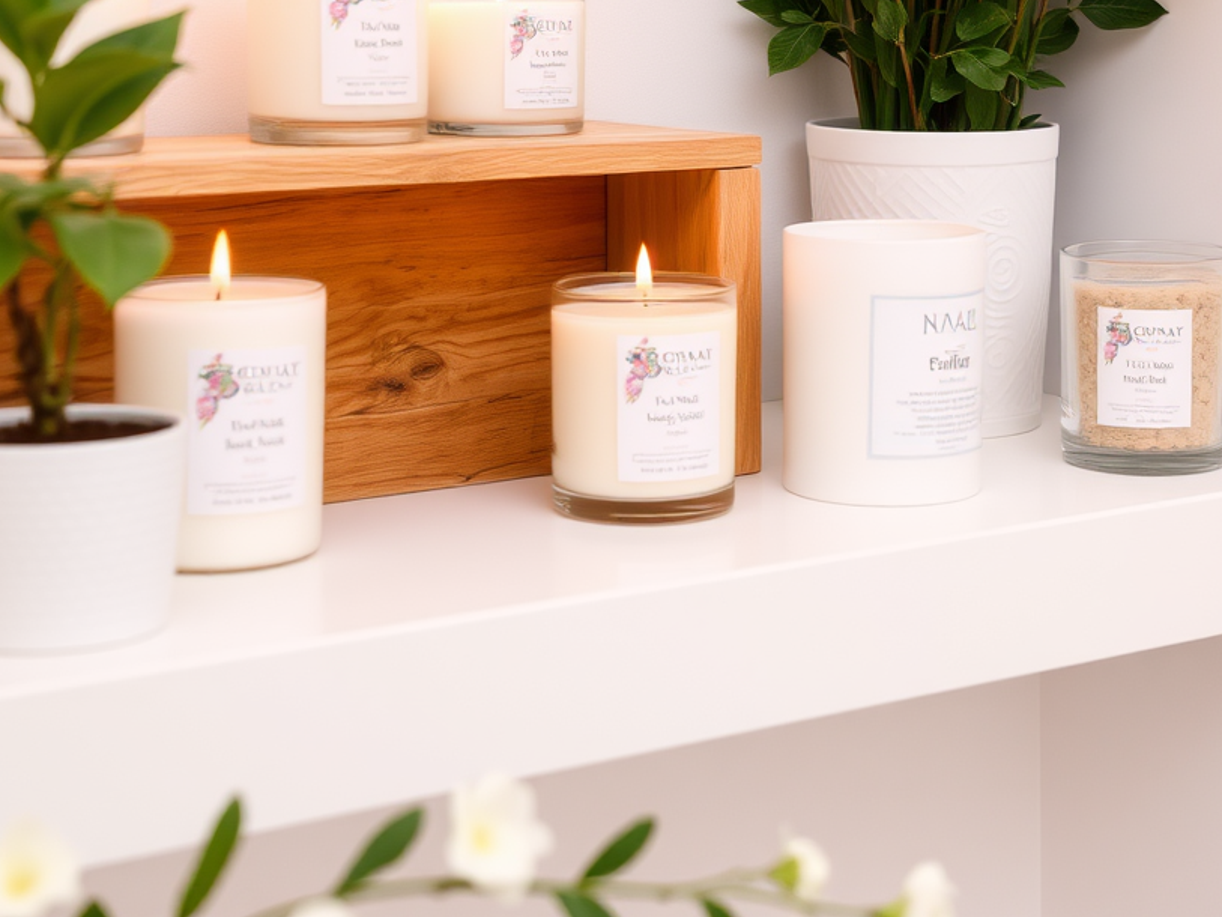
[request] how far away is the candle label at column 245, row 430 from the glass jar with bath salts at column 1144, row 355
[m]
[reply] 0.398 m
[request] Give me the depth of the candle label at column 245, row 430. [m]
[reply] 0.988 m
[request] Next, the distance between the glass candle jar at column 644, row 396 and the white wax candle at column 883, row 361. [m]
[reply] 0.106 m
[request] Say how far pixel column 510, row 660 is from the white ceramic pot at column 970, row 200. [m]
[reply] 0.352 m
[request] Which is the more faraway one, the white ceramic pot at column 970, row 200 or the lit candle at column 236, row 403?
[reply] the white ceramic pot
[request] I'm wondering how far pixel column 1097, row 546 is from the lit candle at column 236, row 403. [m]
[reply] 0.363 m
